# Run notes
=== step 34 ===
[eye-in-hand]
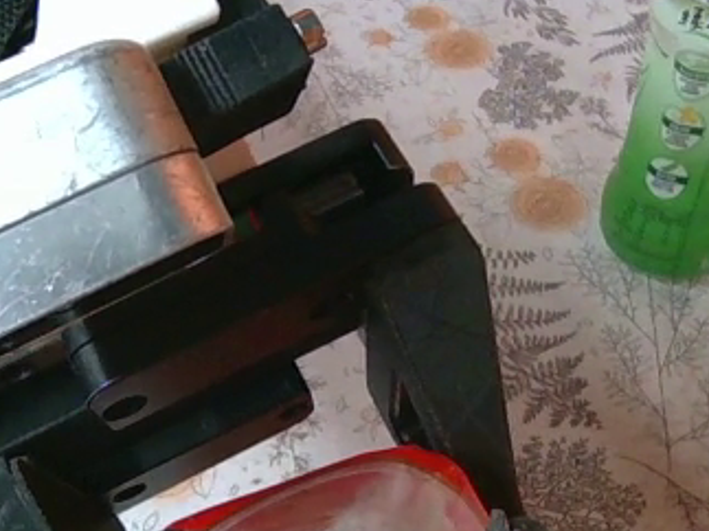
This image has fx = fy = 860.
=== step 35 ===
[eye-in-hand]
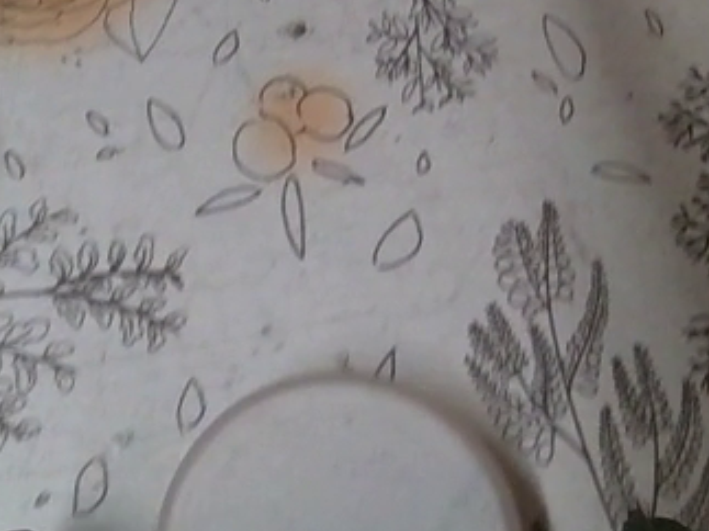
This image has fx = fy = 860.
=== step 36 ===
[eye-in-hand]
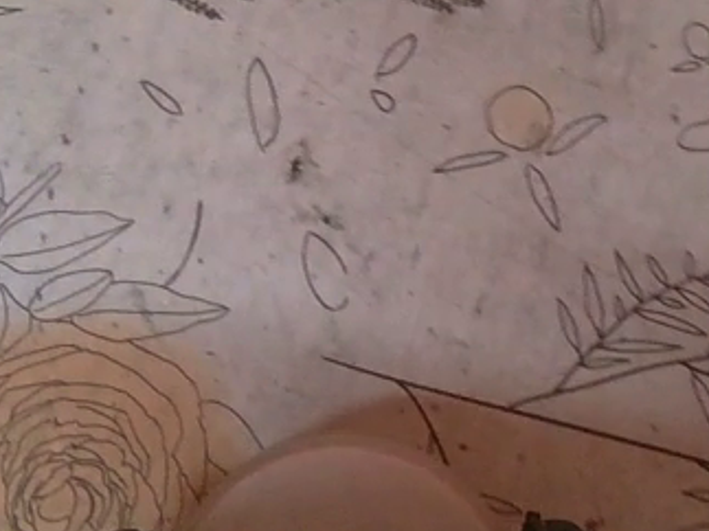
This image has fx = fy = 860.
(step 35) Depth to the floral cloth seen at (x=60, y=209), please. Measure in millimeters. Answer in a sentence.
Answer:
From the lens, the floral cloth seen at (x=60, y=209) is about 113 millimetres away.
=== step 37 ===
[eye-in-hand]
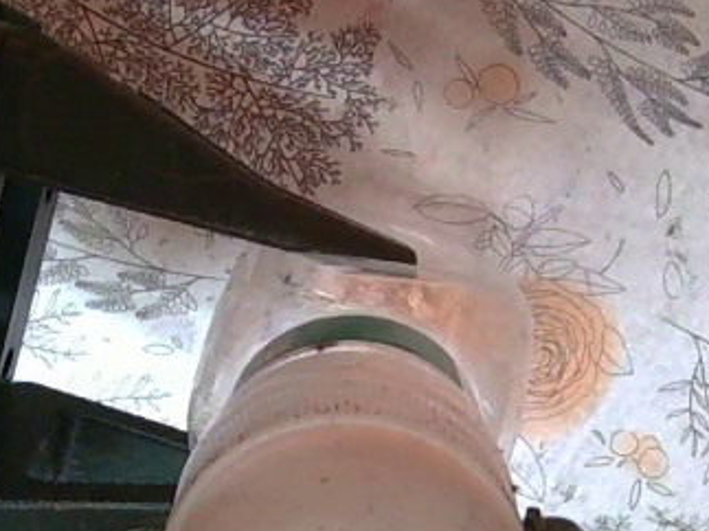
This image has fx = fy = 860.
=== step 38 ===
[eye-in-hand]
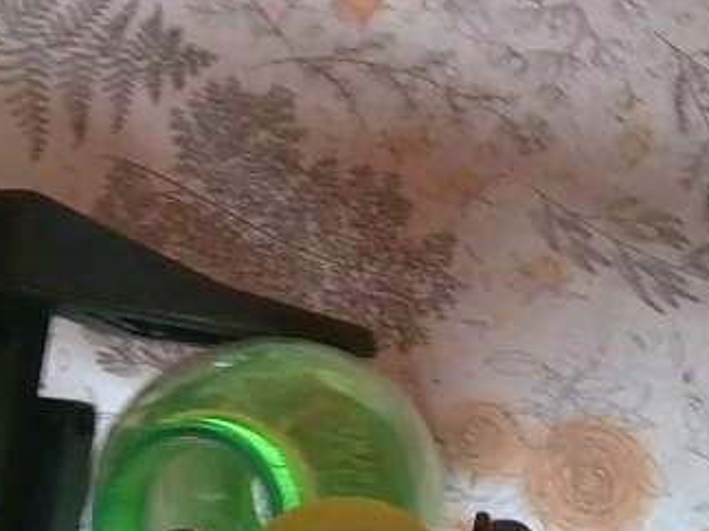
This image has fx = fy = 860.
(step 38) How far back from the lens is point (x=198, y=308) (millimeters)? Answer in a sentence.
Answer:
The estimated depth of point (x=198, y=308) from the camera is 171 millimetres.
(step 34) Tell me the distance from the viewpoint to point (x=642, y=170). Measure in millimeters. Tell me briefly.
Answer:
The depth of point (x=642, y=170) is 389 millimetres.
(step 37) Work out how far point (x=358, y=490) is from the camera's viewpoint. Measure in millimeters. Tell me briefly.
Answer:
The image puts point (x=358, y=490) at a depth of 85 millimetres.
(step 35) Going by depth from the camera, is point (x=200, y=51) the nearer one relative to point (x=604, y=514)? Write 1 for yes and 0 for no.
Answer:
0
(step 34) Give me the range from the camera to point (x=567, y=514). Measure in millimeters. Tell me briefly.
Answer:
From the lens, point (x=567, y=514) is about 348 millimetres away.
